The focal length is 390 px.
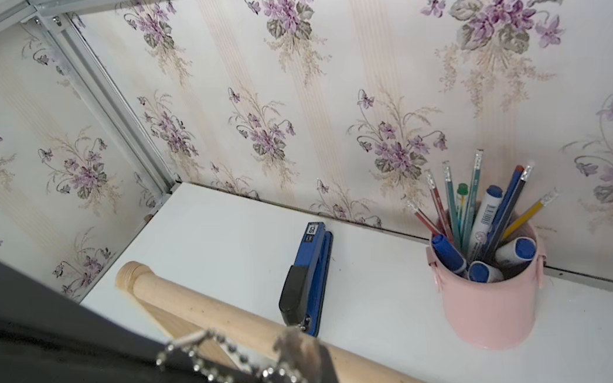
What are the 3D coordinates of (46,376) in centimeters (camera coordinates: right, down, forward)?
(-4.7, 3.1, 7.5)

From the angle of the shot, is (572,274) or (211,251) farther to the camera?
(211,251)

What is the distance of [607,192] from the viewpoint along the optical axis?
398mm

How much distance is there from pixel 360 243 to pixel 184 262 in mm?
290

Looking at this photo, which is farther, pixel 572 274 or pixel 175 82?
pixel 175 82

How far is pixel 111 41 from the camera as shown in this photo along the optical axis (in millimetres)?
613

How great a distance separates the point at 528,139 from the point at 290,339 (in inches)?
15.14

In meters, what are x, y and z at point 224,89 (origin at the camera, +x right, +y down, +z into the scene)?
(-0.122, -0.143, 0.572)

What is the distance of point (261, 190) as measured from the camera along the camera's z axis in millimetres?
697

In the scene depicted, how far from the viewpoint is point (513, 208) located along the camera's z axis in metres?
0.389

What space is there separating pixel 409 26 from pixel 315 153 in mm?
233

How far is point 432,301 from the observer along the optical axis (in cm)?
48.8

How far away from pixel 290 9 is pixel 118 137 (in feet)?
1.616

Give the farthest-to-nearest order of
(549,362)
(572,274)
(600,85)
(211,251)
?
(211,251) → (572,274) → (549,362) → (600,85)

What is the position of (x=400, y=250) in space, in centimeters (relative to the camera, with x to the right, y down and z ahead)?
(12.6, 7.1, 54.5)

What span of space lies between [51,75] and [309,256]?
1.712ft

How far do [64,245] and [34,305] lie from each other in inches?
29.07

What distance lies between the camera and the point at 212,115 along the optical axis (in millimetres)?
627

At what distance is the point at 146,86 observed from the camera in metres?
0.659

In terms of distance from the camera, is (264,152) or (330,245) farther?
(264,152)

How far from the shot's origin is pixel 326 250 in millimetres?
567

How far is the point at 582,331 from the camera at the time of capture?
0.420 meters

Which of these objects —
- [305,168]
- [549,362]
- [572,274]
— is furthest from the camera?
[305,168]
